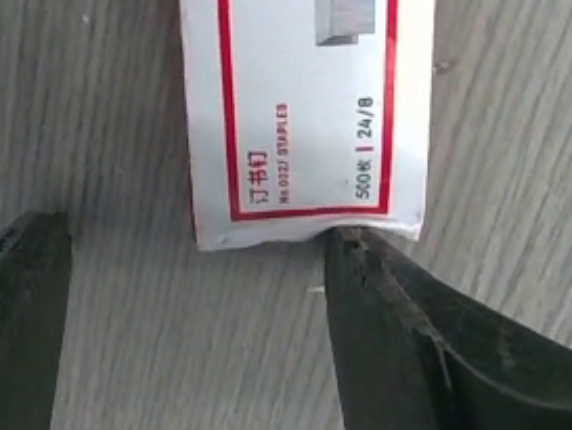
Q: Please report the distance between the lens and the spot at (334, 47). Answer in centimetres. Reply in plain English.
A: The spot at (334, 47) has a depth from the camera of 12.3 cm.
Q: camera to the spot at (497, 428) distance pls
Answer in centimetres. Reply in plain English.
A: The distance between the lens and the spot at (497, 428) is 6.8 cm.
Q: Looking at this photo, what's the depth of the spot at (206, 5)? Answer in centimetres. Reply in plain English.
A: The camera sees the spot at (206, 5) at a depth of 11.9 cm.
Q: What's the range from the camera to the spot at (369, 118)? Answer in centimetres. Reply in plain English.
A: The camera sees the spot at (369, 118) at a depth of 13.0 cm.
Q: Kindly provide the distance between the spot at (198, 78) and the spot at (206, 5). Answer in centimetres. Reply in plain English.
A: Taking depth into account, the spot at (198, 78) and the spot at (206, 5) are 1.2 cm apart.
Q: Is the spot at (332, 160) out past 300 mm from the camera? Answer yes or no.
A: no
